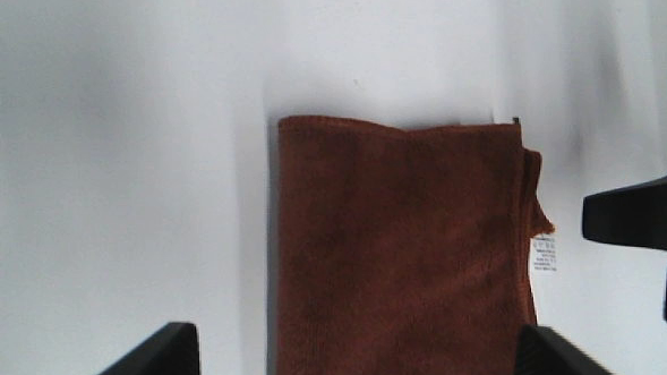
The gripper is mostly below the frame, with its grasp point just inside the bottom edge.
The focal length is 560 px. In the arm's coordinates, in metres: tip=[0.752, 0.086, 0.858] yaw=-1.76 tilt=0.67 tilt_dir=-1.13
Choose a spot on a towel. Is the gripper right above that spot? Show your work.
Towel: at (403, 282)
Where the gripper would land: (184, 295)
Error right in the image ≈ 0.106 m
Error up in the image ≈ 0.001 m
Image right, in the arm's axes = (cos(yaw), sin(yaw)) = (cos(-1.76), sin(-1.76)) = (-0.188, -0.982)
Image up, in the arm's axes = (-sin(yaw), cos(yaw)) = (0.982, -0.188)
Move = error right × image right + error up × image up = 0.106 × (-0.188, -0.982) + 0.001 × (0.982, -0.188) = (-0.019, -0.104) m
New position = tip + move = (0.752, 0.086) + (-0.019, -0.104) = (0.733, -0.018) m
Distance to move = √((-0.019)² + (-0.104)²) = 0.106 m
Lined up (within 0.02 m)? 0.106 ≥ 0.02, so no
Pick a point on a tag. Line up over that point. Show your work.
Tag: at (546, 261)
Where the gripper would land: (184, 295)
Error right in the image ≈ 0.221 m
Error up in the image ≈ 0.010 m
Image right, in the arm's axes = (cos(yaw), sin(yaw)) = (cos(-1.76), sin(-1.76)) = (-0.188, -0.982)
Image up, in the arm's axes = (-sin(yaw), cos(yaw)) = (0.982, -0.188)
Move = error right × image right + error up × image up = 0.221 × (-0.188, -0.982) + 0.010 × (0.982, -0.188) = (-0.032, -0.219) m
New position = tip + move = (0.752, 0.086) + (-0.032, -0.219) = (0.720, -0.133) m
Distance to move = √((-0.032)² + (-0.219)²) = 0.221 m
Lined up before moving (within 0.02 m)? 0.221 ≥ 0.02, so no
